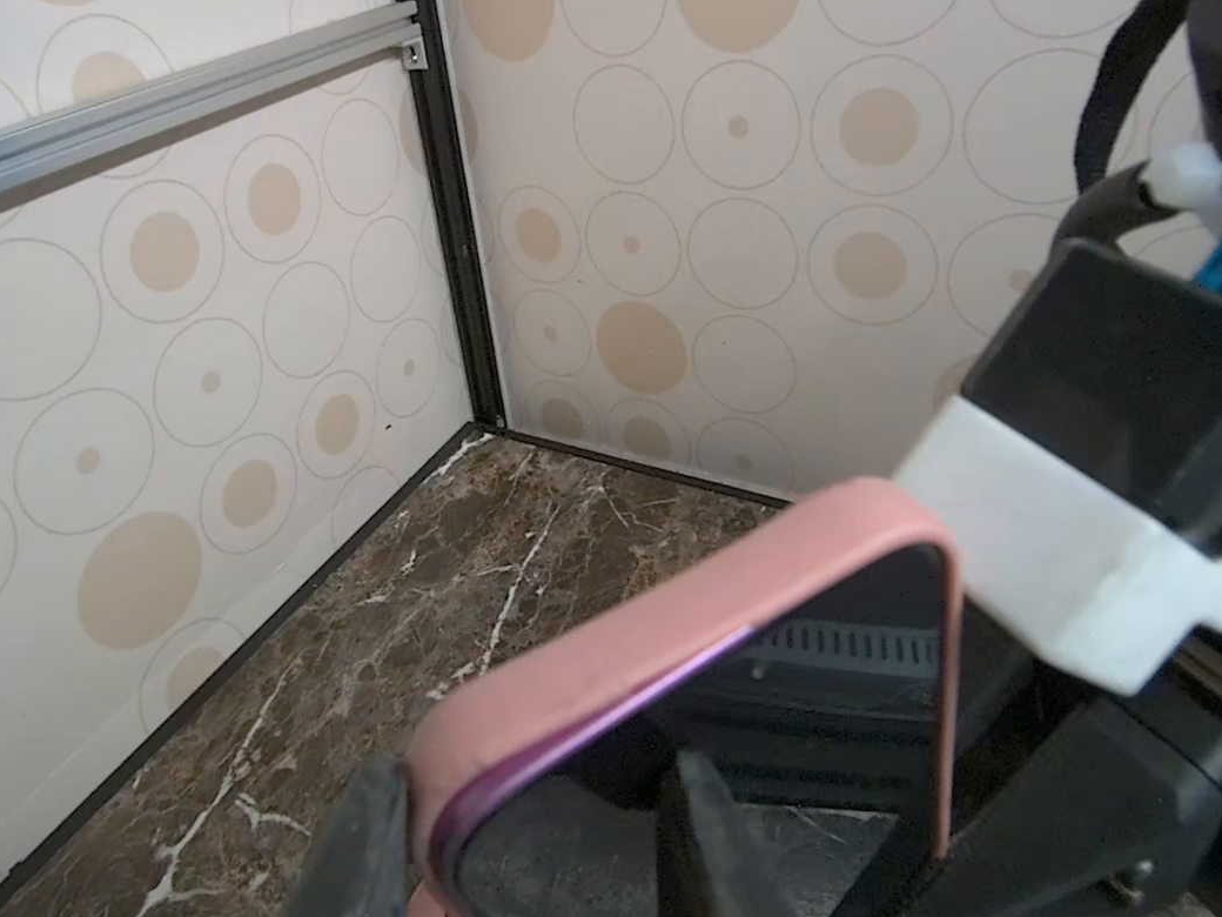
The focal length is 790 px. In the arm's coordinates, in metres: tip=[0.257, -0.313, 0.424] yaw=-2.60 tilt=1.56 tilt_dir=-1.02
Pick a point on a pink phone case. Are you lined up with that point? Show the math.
Pink phone case: at (555, 696)
Going straight down, the gripper lands at: (525, 803)
Gap right in the image: about 0.006 m
Gap up in the image: about 0.000 m
Image right, in the arm's axes = (cos(yaw), sin(yaw)) = (cos(-2.60), sin(-2.60)) = (-0.857, -0.516)
Image up, in the arm's axes = (-sin(yaw), cos(yaw)) = (0.516, -0.857)
Move = gap right * image right + gap up * image up = 0.006 * (-0.857, -0.516) + 0.000 * (0.516, -0.857) = (-0.005, -0.003) m
Target = tip + move = (0.257, -0.313) + (-0.005, -0.003) = (0.252, -0.316) m
Length of the move = sqrt((-0.005)^2 + (-0.003)^2) = 0.006 m
Lined up (within 0.02 m)? 0.006 < 0.02, so yes
